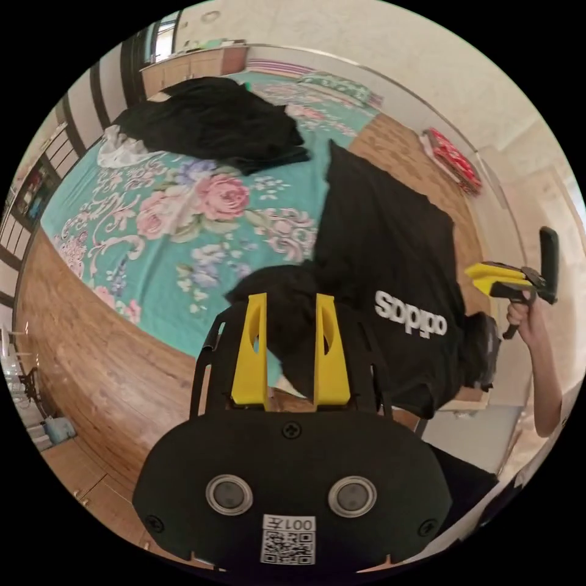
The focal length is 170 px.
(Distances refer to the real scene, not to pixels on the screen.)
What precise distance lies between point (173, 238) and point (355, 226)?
40.0 centimetres

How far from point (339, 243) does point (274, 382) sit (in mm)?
303

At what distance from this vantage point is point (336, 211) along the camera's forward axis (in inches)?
15.00

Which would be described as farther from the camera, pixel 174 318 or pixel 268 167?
pixel 268 167

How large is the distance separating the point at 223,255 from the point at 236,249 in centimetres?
2.6

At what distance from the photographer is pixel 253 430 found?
0.152 feet

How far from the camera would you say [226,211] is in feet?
1.028

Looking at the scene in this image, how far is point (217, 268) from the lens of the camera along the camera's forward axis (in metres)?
0.281

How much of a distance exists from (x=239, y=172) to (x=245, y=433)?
484 millimetres

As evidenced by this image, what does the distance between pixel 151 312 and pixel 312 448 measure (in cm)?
32.4

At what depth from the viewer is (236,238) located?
30.5 cm

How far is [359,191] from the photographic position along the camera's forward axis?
41.2cm

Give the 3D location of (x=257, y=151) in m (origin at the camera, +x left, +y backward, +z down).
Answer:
(0.088, -0.303, -0.338)

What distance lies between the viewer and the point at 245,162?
0.314 metres

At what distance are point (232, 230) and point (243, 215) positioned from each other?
1.72 inches

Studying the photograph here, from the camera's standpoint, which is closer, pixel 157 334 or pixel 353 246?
pixel 157 334

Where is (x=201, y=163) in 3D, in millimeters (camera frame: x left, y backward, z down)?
(245, -323, -351)

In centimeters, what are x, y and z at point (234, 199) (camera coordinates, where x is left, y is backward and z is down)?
(13.4, -32.5, -21.8)

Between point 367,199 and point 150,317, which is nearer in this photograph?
point 150,317

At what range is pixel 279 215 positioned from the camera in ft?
1.116

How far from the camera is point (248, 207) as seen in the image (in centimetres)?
32.8
